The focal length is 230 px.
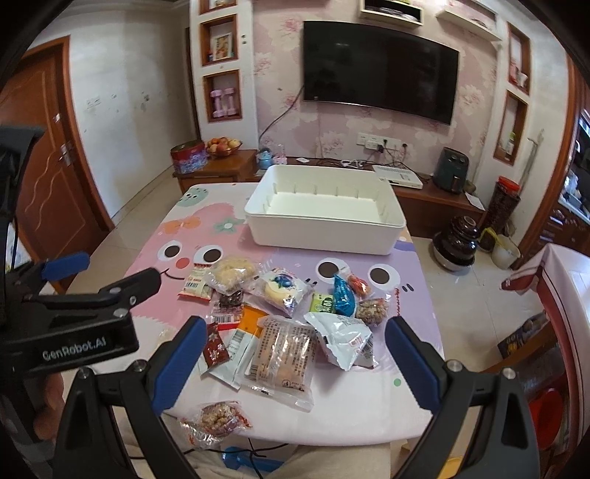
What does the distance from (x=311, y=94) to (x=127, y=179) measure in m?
2.010

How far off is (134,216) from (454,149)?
2984 millimetres

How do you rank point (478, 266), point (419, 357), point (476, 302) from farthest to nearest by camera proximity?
point (478, 266), point (476, 302), point (419, 357)

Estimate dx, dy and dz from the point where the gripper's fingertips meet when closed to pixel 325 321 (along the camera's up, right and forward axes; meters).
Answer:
(-0.050, 0.036, 0.149)

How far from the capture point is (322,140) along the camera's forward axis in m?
1.531

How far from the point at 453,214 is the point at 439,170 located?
344mm

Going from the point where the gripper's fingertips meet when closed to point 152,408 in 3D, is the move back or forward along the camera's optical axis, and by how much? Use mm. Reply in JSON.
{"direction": "back", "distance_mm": 81}

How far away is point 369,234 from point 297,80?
1426 mm

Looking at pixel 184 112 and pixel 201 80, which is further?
pixel 184 112

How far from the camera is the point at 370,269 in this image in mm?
429

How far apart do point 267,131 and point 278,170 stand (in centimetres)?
118.7

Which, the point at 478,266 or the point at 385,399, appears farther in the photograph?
the point at 478,266

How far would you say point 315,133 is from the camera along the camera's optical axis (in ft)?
4.913

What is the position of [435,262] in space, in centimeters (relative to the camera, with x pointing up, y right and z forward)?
(-5.9, 96.4, 134.3)

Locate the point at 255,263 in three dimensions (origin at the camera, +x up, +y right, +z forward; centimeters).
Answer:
(-1.9, -8.1, 44.5)

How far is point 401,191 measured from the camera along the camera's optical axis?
1296 millimetres

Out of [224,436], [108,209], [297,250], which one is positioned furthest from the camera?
[108,209]

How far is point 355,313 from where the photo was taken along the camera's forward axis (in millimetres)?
340

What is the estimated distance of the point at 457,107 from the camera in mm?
1085

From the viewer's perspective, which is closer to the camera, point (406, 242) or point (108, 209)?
point (406, 242)

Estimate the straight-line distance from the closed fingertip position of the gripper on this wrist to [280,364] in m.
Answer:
0.170

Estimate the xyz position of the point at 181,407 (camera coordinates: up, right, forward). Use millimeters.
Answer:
(-224, -167, 241)

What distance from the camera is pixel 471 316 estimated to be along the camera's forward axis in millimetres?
1020

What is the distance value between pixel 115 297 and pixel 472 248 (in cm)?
162.8

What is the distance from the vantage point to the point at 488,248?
1390 mm

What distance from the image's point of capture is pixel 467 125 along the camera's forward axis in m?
1.147

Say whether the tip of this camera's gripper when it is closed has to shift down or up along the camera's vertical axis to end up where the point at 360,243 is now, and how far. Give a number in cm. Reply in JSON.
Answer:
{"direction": "up", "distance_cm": 5.7}
